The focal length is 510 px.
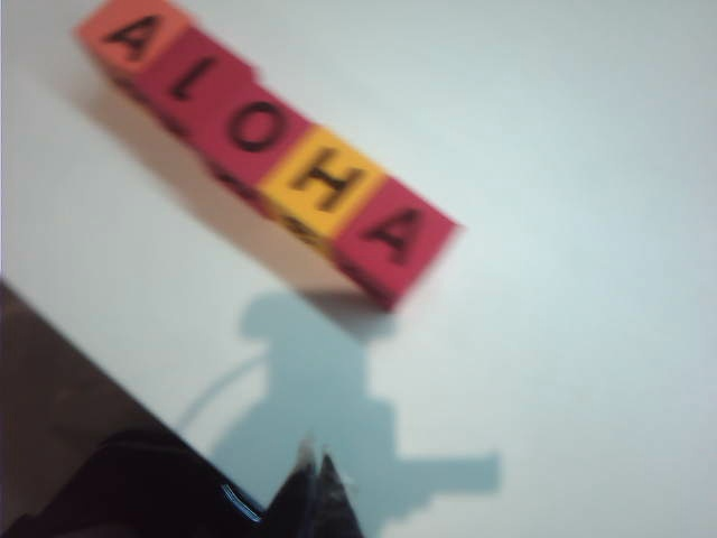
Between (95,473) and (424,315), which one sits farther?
(95,473)

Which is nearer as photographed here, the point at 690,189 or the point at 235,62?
the point at 235,62

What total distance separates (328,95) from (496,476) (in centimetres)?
25.0

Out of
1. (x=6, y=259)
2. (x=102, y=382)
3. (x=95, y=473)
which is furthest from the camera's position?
(x=102, y=382)

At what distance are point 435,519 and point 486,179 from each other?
7.86 inches

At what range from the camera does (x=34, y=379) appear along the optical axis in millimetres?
1022

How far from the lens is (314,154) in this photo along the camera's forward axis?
0.26 meters

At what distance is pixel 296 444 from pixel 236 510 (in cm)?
68.5

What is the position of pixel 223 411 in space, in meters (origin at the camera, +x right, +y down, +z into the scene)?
(-0.079, 0.080, 0.284)

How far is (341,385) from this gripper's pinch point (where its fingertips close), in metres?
0.20

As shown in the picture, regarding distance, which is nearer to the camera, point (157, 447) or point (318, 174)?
point (318, 174)

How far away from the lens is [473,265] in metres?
0.31

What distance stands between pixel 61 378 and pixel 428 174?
996mm

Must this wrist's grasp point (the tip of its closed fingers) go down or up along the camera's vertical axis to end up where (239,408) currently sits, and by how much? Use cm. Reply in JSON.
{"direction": "down", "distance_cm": 4.2}

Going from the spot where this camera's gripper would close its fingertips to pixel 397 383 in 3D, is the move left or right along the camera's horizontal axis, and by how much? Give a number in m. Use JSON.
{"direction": "right", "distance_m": 0.027}

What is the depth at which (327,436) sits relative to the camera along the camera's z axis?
284 millimetres

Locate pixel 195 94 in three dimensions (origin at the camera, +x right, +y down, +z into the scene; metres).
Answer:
(-0.088, -0.090, 0.266)

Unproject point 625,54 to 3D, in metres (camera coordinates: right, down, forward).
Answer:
(0.174, -0.142, 0.341)

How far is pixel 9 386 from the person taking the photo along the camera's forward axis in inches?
40.06

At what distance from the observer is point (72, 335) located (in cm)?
29.0

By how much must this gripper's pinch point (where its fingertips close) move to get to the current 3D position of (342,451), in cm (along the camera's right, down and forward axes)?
(-0.4, 6.4, 18.7)

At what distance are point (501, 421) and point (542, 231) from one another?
11.7cm

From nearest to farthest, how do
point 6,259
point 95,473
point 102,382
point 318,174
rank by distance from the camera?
point 318,174, point 6,259, point 95,473, point 102,382

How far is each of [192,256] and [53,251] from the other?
8.0 cm

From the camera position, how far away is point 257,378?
289mm

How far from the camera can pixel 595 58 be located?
339mm

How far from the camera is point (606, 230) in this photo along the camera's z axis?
12.44 inches
